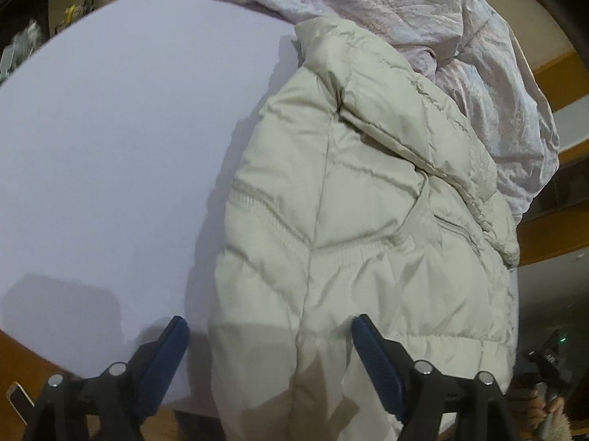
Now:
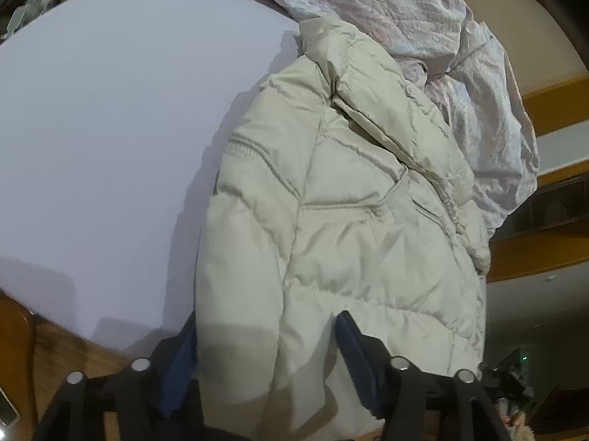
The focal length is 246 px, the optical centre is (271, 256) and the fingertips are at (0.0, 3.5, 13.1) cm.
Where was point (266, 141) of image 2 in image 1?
[269, 185]
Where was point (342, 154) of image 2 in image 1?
[354, 181]
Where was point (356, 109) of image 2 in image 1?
[366, 121]
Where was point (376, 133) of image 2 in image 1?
[391, 143]
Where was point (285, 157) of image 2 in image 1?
[292, 201]
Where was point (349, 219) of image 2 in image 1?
[366, 256]
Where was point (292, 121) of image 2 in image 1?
[297, 152]
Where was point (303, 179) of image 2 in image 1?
[314, 221]
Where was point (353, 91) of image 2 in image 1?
[361, 102]
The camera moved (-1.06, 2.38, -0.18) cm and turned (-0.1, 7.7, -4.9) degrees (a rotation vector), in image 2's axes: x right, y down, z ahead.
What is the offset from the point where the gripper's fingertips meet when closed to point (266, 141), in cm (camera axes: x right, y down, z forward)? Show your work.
Match in image 1: (269, 185)
Lens distortion: too large to triangulate
Estimated depth ≈ 11.6 cm
Right of the camera ≈ -0.3 cm
Down from the camera ≈ -5.9 cm
Offset = (right, down, depth) − fingertips = (-0.3, -5.9, 11.6) − (0.0, 3.5, 13.1) = (-0.3, -9.4, -1.5) cm
If I closed now, would that point be between the fingertips? no
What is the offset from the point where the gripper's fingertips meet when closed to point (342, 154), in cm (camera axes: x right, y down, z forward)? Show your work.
Match in image 1: (354, 181)
Lens distortion: too large to triangulate
Estimated depth ≈ 14.2 cm
Right of the camera ≈ 4.4 cm
Down from the camera ≈ -6.5 cm
Offset = (right, down, depth) − fingertips = (4.4, -6.5, 14.2) − (0.0, 3.5, 13.1) = (4.4, -10.0, 1.1) cm
If I closed now, would that point be between the fingertips? no
